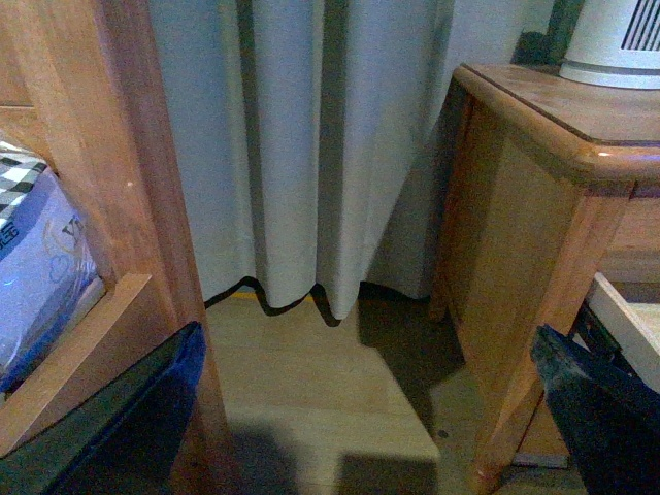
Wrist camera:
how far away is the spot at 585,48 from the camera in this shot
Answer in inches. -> Roughly 20.2in
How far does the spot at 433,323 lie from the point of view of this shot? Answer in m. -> Roughly 0.865m
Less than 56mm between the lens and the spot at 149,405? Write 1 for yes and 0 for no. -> 0
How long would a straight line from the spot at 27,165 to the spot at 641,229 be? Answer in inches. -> Roughly 18.9in
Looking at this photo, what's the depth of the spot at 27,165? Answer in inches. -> Roughly 10.9in
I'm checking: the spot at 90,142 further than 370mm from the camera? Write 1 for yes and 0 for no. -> 0
